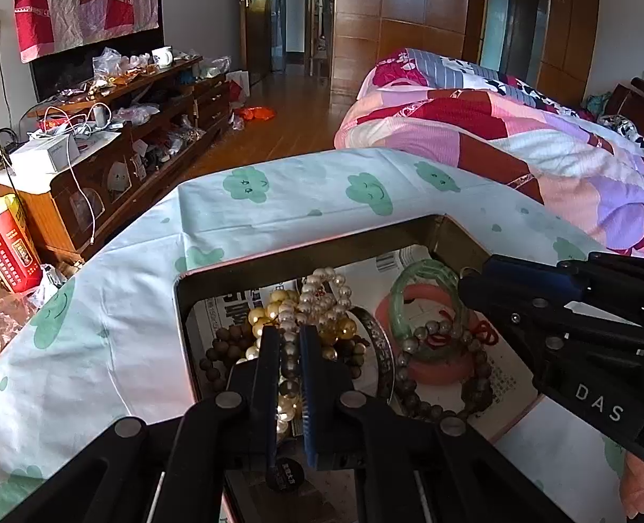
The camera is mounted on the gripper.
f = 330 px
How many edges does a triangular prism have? Nine edges
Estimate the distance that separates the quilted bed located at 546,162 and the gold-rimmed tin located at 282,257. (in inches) 27 inches
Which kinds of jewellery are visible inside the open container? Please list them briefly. Bead strands, bangles and beaded bracelets
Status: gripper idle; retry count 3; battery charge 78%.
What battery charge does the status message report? 78%
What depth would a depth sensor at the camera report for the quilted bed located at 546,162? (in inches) 23 inches
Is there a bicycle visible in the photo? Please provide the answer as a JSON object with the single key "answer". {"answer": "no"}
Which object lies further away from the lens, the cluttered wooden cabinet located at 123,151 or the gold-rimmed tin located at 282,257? the cluttered wooden cabinet
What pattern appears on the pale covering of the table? The covering bears scattered green cloud-like shapes with small faces.
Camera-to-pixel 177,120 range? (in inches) 56 inches
